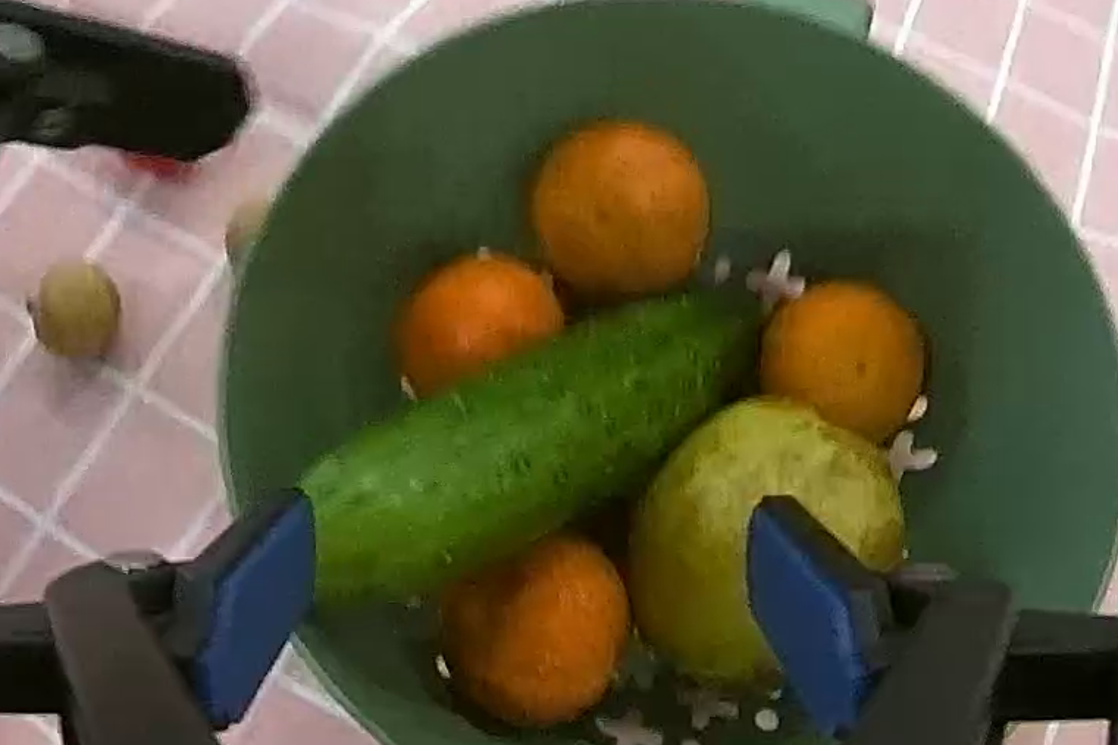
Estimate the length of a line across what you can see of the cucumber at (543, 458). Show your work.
Real size ~ 3.8 cm
Opposite edges: (494, 362), (575, 520)
Apparent size = sqrt((575 - 494)**2 + (520 - 362)**2) = 178 px
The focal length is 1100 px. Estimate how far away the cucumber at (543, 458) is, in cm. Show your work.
Depth = focal length * real size / apparent size = 1100 * 3.8 / 178 = 23.5 cm
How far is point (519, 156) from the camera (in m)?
0.291
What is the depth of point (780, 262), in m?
0.311
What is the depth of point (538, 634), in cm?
22.8
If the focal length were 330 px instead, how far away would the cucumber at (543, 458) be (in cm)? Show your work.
Depth = focal length * real size / apparent size = 330 * 3.8 / 178 = 7.0 cm
